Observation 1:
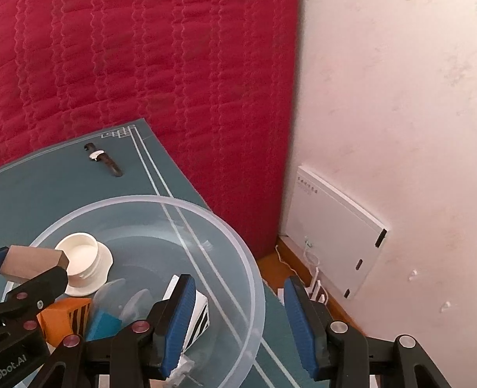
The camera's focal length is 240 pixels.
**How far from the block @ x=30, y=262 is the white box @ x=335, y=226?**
Measured point to point, the white box @ x=335, y=226 and the block @ x=30, y=262 are 0.776 m apart.

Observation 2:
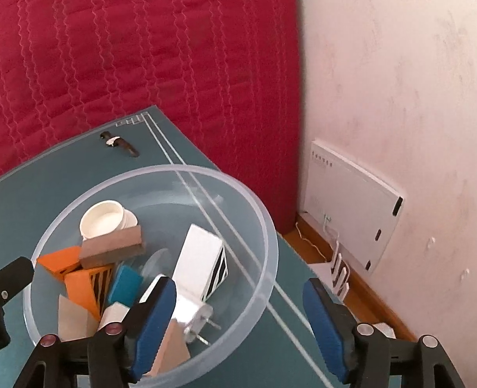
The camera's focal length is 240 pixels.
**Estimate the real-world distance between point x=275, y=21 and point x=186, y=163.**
A straight line from point x=275, y=21 to point x=186, y=163 would be 0.567 m long.

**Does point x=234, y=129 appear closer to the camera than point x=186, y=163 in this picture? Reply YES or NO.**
NO.

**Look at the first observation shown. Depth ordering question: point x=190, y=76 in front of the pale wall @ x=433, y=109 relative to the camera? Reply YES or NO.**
NO.

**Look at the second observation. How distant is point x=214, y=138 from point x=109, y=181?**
As the crow flies, point x=109, y=181 to point x=214, y=138 is 0.483 m.

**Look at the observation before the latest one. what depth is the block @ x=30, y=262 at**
The distance from the camera to the block @ x=30, y=262 is 0.120 m.

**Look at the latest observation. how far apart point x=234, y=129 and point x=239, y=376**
Going straight from point x=234, y=129 to point x=239, y=376 covers 0.670 m.

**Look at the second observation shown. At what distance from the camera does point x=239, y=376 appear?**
Measured from the camera, point x=239, y=376 is 0.126 m away.

